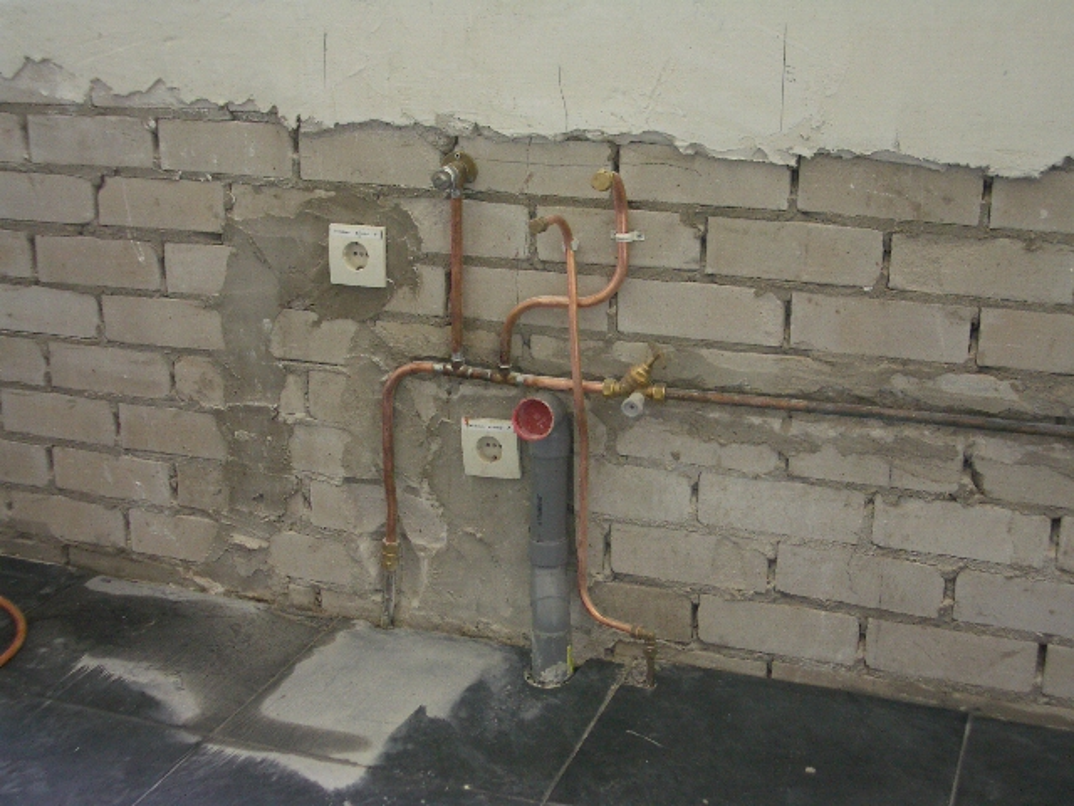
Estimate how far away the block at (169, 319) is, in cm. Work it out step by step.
Edge pixels: (103, 319), (220, 326)
Physical span: about 17.3 cm
Span in the image = sqrt((220 - 103)^2 + (326 - 319)^2) = 117 px
Focal length: about 1520 px
Depth = focal length * physical span / span in the image = 1520 * 17.3 / 117 = 224.8 cm
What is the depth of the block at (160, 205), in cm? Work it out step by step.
Edge pixels: (98, 201), (223, 208)
Physical span: about 18.1 cm
Span in the image = sqrt((223 - 98)^2 + (208 - 201)^2) = 125 px
Depth = focal length * physical span / span in the image = 1520 * 18.1 / 125 = 220.1 cm
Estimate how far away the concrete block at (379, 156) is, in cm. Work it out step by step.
Edge pixels: (298, 149), (441, 160)
Physical span: about 19.2 cm
Span in the image = sqrt((441 - 298)^2 + (160 - 149)^2) = 143 px
Depth = focal length * physical span / span in the image = 1520 * 19.2 / 143 = 204.1 cm
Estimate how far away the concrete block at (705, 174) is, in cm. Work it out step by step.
Edge pixels: (619, 170), (791, 182)
Physical span: about 21.4 cm
Span in the image = sqrt((791 - 619)^2 + (182 - 170)^2) = 172 px
Depth = focal length * physical span / span in the image = 1520 * 21.4 / 172 = 189.1 cm
